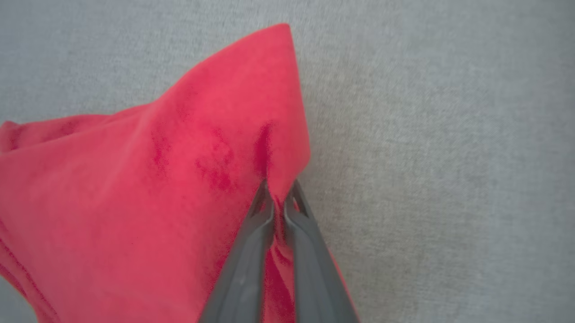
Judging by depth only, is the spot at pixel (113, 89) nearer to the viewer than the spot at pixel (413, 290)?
No

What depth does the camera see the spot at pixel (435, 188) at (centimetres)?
About 12.9 centimetres

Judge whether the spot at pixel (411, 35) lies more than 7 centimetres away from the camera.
Yes

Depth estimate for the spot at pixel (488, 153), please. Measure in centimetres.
About 12.8 centimetres

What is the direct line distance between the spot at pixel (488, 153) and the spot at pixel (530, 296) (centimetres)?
About 8.7 centimetres

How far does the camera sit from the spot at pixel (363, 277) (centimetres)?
About 13.1 centimetres

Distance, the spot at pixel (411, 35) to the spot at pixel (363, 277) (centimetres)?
About 15.7 centimetres

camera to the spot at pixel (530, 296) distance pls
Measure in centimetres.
About 12.0 centimetres

